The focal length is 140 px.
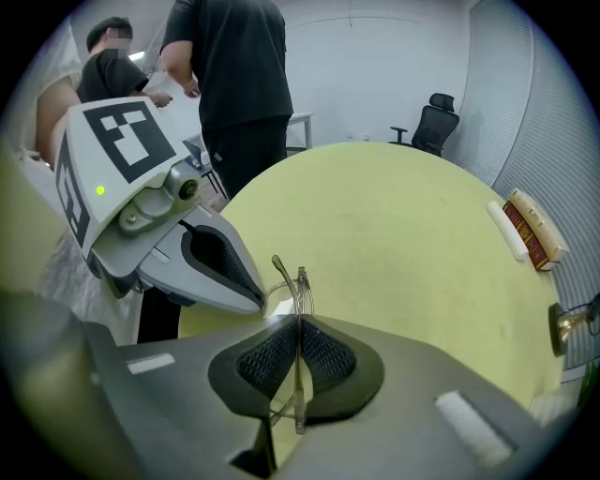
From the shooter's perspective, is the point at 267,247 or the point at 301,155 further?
the point at 301,155

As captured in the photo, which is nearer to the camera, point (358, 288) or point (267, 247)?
point (358, 288)

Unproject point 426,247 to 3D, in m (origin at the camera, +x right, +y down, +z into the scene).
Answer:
(0.182, 0.010, 0.164)

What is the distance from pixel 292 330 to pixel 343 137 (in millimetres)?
2627

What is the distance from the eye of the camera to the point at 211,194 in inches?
70.64

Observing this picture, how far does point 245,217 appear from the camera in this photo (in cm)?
24.1

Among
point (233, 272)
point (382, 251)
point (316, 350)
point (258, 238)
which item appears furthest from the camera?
point (258, 238)

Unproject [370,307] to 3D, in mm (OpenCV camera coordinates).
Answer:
(74, 69, 131)

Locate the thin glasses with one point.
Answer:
(288, 281)

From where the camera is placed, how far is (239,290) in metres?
0.112

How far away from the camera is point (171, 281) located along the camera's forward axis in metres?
0.070

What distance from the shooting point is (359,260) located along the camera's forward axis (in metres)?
0.166

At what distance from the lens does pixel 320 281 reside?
155 millimetres

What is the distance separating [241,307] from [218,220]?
8.6cm

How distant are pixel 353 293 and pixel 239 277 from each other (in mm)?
119

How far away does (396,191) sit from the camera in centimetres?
24.9

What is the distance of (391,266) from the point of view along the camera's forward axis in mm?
155

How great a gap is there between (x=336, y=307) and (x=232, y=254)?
0.379 ft
